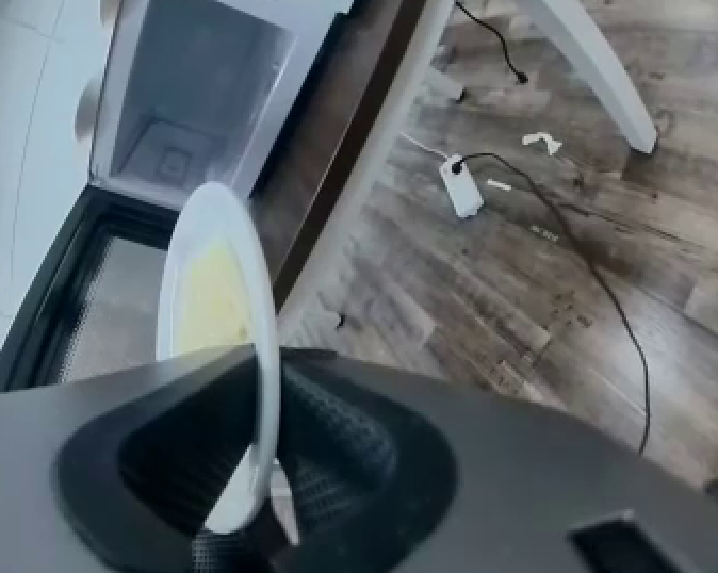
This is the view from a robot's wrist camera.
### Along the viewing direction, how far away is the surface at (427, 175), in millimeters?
about 1217 millimeters

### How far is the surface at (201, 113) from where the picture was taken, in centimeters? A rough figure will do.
about 51 centimeters

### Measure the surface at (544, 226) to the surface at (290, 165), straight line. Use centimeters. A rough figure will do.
about 75 centimeters

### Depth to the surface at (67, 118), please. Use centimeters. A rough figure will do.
about 141 centimeters

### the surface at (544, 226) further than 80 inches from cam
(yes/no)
no

